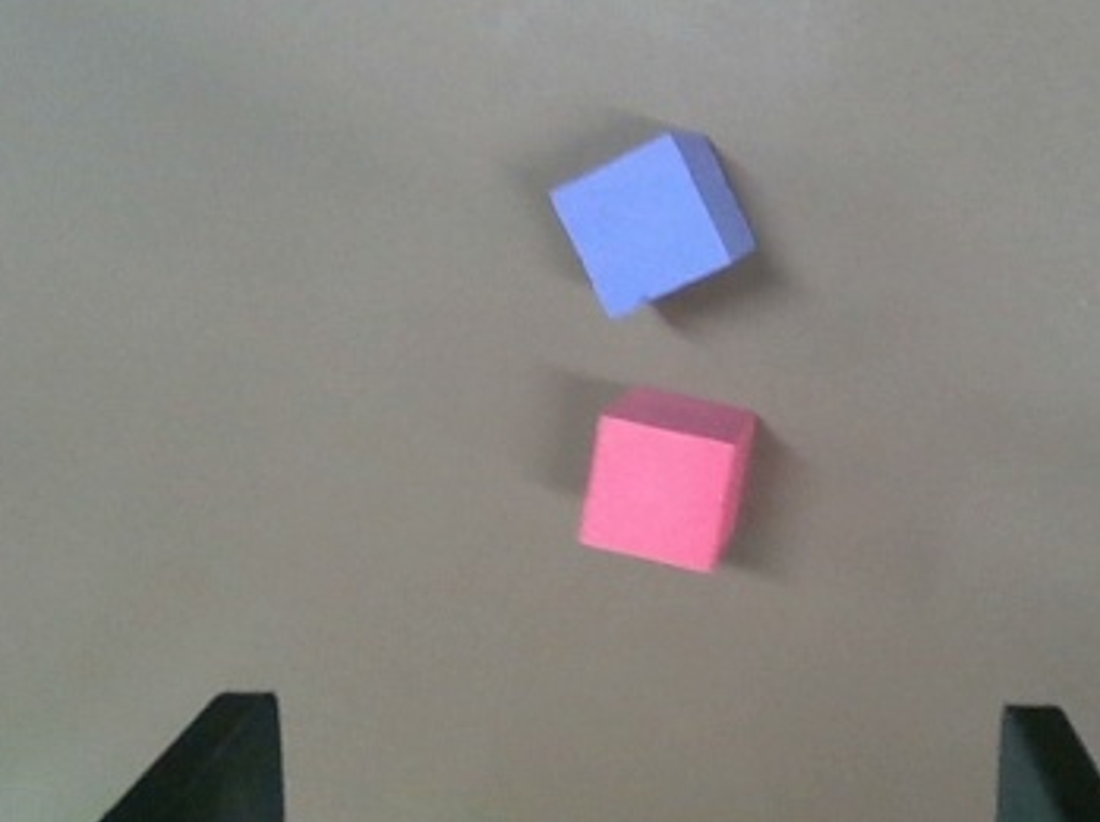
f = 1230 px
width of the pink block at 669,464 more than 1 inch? yes
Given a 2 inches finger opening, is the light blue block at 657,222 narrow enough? no
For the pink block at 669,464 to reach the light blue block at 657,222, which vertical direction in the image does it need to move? up
